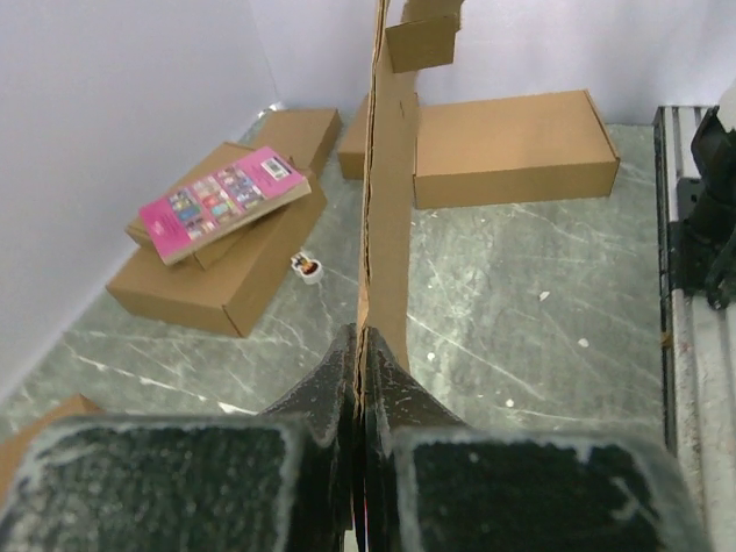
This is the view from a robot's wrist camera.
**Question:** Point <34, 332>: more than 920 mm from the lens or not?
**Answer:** no

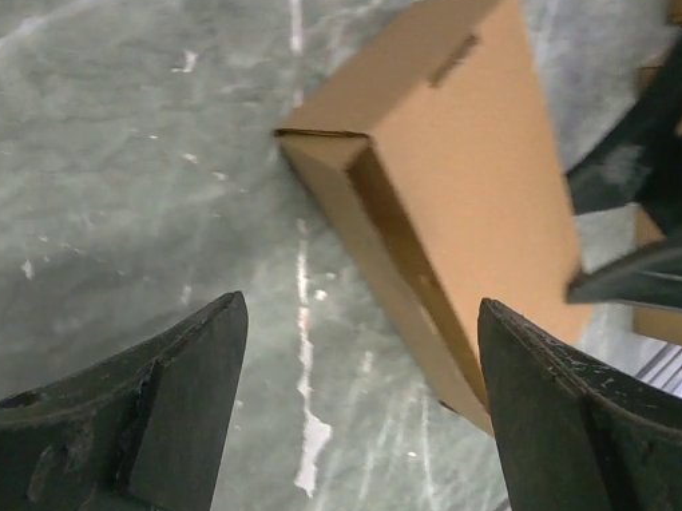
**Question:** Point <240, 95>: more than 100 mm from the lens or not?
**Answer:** yes

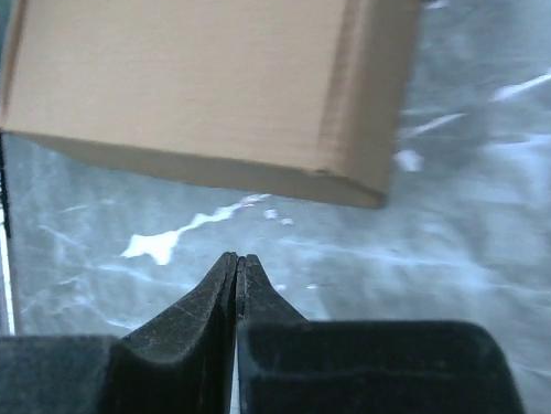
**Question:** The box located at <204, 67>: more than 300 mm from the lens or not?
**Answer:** no

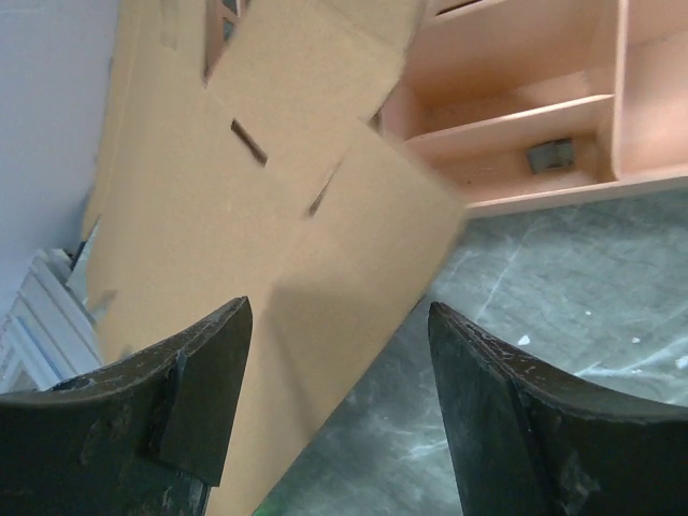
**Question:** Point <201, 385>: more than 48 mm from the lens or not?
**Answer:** yes

